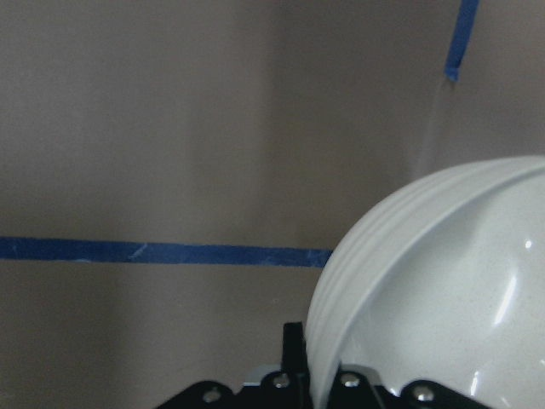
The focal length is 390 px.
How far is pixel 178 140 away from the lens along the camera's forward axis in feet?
0.55

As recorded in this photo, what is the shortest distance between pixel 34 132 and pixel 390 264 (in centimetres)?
13.9

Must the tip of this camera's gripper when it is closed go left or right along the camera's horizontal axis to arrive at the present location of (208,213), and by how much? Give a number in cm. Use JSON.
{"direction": "left", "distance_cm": 4.3}

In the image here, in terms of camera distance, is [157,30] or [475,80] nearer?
[157,30]

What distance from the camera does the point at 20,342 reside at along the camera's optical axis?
173mm

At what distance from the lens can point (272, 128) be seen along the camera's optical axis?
0.581 ft

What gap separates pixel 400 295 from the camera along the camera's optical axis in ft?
0.68

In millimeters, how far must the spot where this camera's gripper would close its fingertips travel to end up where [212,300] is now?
55

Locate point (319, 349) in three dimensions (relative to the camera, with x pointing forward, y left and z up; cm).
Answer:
(13.1, -1.5, -4.8)

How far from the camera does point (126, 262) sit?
0.579 feet

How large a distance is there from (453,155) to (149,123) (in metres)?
0.15

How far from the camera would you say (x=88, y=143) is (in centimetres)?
15.8

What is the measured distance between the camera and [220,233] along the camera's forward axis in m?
0.18

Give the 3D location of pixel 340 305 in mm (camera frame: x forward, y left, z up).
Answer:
(132, -22, -33)

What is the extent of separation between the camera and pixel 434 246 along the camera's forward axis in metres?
0.20

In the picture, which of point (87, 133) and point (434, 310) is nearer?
point (87, 133)

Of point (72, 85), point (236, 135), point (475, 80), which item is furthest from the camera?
point (475, 80)

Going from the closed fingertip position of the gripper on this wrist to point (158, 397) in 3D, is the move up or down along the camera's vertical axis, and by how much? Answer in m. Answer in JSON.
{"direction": "down", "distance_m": 0.040}

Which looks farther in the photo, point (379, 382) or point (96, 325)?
point (96, 325)

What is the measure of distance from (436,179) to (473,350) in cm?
10.9

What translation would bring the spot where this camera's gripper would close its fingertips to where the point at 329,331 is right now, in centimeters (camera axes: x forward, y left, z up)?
(-3.3, -0.5, 1.7)

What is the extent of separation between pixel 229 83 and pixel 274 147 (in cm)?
3.4

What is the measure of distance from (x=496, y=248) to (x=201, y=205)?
15.1 cm

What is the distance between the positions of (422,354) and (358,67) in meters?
0.15

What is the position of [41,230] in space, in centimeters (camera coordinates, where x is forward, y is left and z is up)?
(16.3, 9.6, -1.0)

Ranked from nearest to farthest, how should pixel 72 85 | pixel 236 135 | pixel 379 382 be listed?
1. pixel 379 382
2. pixel 72 85
3. pixel 236 135

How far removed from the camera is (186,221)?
0.586 ft
